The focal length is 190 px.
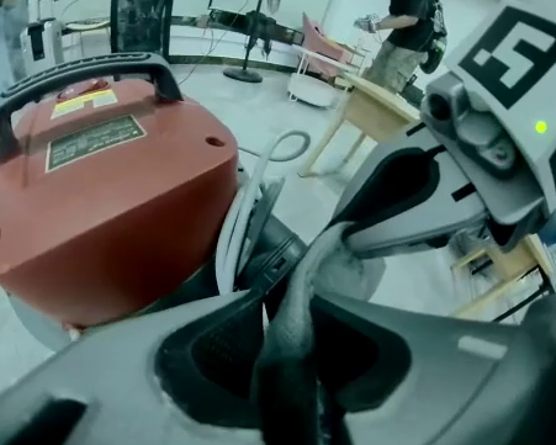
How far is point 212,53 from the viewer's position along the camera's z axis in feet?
4.964

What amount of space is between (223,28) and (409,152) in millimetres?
2466

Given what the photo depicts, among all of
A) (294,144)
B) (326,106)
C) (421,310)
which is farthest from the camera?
(326,106)

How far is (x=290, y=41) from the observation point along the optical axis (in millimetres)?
1989

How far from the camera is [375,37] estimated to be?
2004 millimetres

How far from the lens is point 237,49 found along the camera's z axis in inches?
63.78

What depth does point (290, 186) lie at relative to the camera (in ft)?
2.527

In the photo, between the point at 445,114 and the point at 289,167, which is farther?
the point at 289,167

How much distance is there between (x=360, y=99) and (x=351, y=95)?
4.0cm

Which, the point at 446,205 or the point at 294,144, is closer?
the point at 446,205

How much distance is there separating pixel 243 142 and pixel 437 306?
1.159m

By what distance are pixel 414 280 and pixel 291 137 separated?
3.170 ft

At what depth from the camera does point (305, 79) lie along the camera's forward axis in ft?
4.666

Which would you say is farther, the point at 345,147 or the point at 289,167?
the point at 345,147

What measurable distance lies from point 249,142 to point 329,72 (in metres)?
1.986

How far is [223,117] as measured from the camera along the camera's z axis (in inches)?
37.50

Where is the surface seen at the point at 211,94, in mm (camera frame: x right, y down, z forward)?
(-491, -919, 1118)

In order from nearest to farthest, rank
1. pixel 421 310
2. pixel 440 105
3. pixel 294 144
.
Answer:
pixel 440 105
pixel 421 310
pixel 294 144

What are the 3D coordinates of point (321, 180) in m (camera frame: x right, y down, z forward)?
(0.207, -0.198, 0.858)

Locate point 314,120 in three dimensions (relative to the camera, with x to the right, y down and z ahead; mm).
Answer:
(291, -794, 1300)

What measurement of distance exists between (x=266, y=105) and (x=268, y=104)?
3.8 cm

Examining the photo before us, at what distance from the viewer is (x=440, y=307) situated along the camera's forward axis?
621 millimetres

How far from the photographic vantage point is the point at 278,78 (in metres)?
1.856
